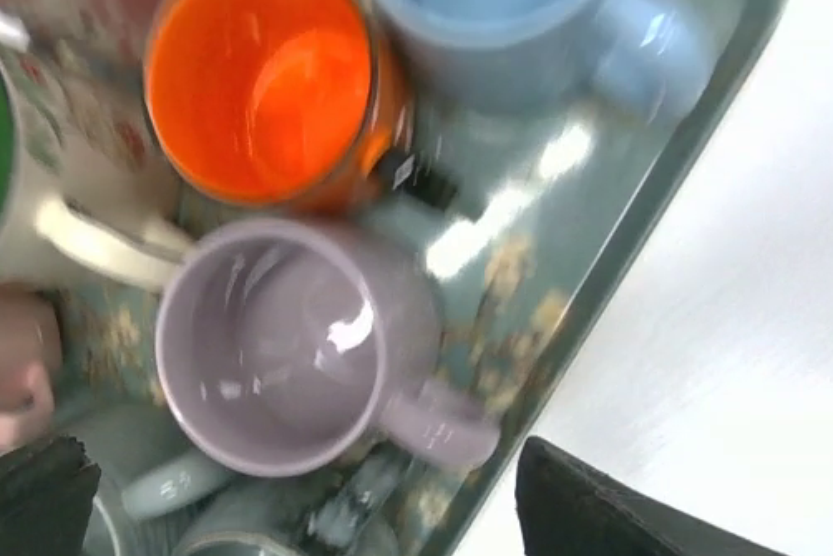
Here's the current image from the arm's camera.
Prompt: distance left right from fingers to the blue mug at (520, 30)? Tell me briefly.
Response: Probably 6.4 cm to the right.

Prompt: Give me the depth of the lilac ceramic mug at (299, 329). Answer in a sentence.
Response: I'd estimate 34.4 cm.

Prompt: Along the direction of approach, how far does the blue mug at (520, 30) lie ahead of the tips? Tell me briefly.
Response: Still 13.9 cm.

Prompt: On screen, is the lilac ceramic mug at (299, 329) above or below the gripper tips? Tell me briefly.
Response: The lilac ceramic mug at (299, 329) appears above the gripper tips in the picture.

